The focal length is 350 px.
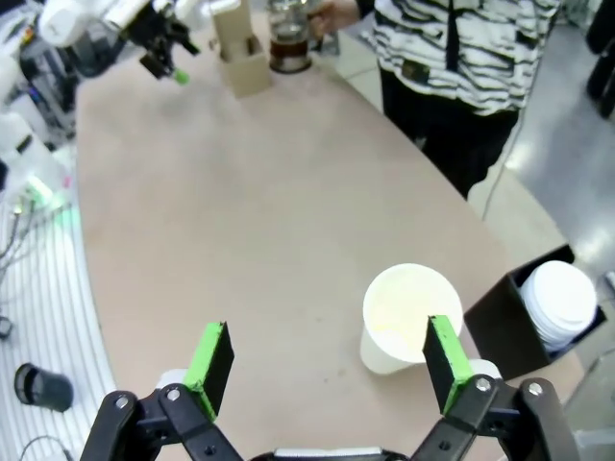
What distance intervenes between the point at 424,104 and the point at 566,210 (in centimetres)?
161.6

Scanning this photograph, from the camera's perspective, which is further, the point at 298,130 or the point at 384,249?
the point at 298,130

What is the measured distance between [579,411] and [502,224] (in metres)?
1.00

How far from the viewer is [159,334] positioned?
17.54 inches

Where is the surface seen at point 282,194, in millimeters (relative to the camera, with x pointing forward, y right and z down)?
(558, -41, -71)

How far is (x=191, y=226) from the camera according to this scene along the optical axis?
1.750 feet

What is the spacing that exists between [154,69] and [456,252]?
586 millimetres

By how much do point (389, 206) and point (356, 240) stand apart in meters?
0.08

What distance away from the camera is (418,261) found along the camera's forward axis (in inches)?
19.32

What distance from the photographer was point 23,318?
1.935 ft

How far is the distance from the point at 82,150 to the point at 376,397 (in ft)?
2.46

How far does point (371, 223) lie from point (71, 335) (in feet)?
2.01

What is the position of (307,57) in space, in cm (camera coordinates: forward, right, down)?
(73.1, 0.1, -41.6)

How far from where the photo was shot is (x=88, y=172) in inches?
24.12

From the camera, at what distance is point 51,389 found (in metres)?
0.47

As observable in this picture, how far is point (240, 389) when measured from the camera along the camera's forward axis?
1.342ft

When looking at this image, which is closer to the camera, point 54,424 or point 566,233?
point 54,424

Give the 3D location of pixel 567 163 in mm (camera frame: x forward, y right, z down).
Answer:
(1781, 1674, -483)

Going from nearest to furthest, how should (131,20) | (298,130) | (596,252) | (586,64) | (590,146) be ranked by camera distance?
(131,20), (298,130), (596,252), (590,146), (586,64)

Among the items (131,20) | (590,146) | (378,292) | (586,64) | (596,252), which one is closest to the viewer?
(378,292)

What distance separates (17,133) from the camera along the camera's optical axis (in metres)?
0.59

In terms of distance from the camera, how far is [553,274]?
0.32m
